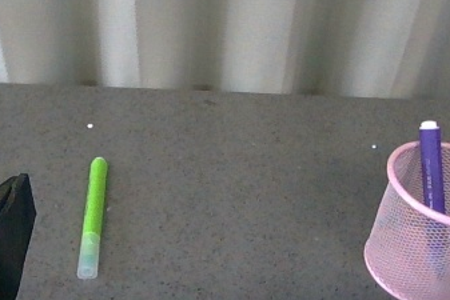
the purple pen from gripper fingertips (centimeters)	34
